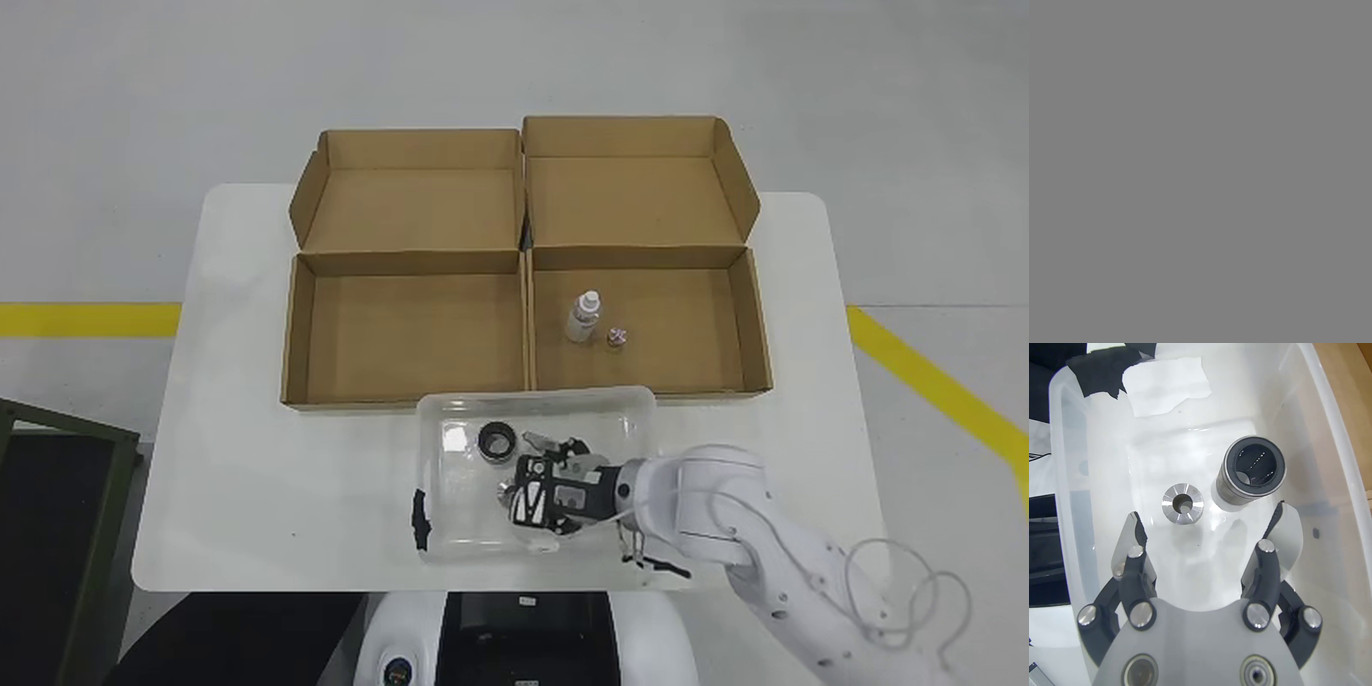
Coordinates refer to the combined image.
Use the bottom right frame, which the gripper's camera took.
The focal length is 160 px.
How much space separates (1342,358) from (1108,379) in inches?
12.97

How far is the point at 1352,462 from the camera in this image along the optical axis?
0.091 m

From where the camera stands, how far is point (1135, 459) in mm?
194

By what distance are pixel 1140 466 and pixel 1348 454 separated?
20.2 cm

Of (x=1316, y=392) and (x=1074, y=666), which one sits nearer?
(x=1316, y=392)

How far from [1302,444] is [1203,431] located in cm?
12.0

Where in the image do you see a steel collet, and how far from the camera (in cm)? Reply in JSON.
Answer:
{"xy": [1183, 503], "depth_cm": 15.0}

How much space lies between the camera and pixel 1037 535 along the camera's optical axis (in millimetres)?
481

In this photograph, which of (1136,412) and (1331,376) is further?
(1331,376)

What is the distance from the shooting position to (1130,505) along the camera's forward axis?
189 mm

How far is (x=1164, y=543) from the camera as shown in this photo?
0.620ft

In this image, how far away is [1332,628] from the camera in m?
0.129

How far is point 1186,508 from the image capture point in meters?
0.151

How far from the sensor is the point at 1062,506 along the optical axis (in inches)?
3.87

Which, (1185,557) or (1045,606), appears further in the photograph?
(1045,606)

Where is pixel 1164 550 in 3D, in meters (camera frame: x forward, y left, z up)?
(0.189, 0.044, -0.043)

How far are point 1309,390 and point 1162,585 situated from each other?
233 mm

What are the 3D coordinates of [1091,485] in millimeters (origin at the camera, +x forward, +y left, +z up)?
(132, 92, 24)
